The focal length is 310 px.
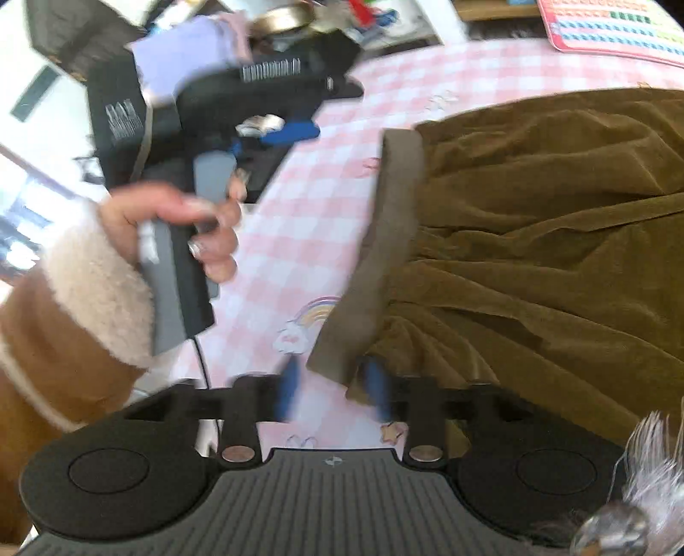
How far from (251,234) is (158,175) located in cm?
27.2

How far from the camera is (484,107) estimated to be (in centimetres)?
26.3

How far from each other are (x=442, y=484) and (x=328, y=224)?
0.32m

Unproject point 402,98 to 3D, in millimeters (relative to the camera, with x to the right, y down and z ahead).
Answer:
(99, -255, 376)

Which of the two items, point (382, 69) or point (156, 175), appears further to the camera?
point (382, 69)

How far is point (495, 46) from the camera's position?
0.31m

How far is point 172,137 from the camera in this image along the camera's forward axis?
0.496 ft

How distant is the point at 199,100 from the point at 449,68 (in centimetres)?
37.4

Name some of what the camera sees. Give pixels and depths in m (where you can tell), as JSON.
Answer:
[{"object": "pink checked tablecloth", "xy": [299, 223], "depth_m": 0.378}, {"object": "brown garment", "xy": [535, 240]}, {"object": "fleece-cuffed brown sleeve", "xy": [77, 321]}]

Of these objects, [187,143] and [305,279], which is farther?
[305,279]

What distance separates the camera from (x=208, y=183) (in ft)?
0.58

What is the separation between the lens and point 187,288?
173mm

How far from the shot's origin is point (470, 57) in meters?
0.34

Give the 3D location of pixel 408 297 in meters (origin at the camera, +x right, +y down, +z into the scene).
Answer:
(0.060, 0.009, 0.241)

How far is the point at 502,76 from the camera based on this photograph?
0.29 m

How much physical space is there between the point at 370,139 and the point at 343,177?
6.5cm

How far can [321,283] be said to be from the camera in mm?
315

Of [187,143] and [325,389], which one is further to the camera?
[325,389]
